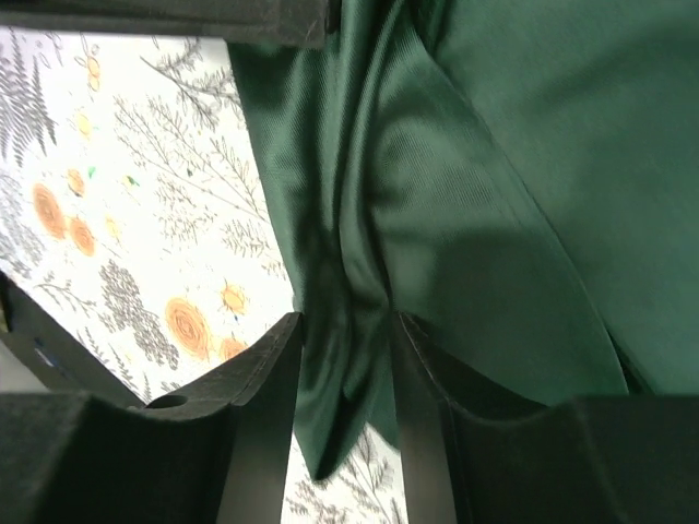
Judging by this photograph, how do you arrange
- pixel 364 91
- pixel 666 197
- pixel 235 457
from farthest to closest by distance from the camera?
pixel 364 91 → pixel 666 197 → pixel 235 457

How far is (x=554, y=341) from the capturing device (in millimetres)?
131

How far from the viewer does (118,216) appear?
251 mm

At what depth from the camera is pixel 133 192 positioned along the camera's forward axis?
0.766ft

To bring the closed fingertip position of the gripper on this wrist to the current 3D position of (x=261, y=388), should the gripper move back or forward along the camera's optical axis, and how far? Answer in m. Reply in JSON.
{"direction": "back", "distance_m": 0.067}

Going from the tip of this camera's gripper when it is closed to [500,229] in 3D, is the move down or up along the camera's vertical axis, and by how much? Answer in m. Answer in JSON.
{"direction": "up", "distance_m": 0.030}

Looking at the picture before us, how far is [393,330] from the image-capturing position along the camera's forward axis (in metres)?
0.137

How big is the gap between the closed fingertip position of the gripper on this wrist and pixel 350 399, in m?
0.048

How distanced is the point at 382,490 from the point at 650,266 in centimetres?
15.8

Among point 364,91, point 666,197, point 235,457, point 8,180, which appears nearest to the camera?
point 235,457

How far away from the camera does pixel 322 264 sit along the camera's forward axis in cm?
16.3

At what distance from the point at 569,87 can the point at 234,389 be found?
0.106 m

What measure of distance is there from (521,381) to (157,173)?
0.192 metres

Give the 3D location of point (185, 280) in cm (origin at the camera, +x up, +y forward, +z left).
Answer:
(-0.7, 23.6, 9.1)

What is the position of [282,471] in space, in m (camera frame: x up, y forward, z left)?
(-0.051, 0.107, 0.017)

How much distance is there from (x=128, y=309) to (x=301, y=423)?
0.548ft

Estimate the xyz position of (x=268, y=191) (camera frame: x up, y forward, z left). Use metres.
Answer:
(0.029, 0.163, 0.031)

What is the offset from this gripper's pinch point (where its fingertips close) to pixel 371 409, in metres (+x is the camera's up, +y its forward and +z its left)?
(-0.042, 0.035, -0.011)

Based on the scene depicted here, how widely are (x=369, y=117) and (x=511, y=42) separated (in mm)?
45

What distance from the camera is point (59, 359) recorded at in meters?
0.396

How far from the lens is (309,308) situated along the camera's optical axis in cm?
16.6

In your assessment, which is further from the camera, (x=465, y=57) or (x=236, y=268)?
(x=236, y=268)

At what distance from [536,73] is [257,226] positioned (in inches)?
4.91

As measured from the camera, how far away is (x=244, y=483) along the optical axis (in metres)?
0.070

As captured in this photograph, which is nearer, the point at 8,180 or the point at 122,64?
the point at 122,64

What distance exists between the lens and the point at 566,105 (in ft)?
0.356

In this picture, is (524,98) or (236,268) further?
(236,268)
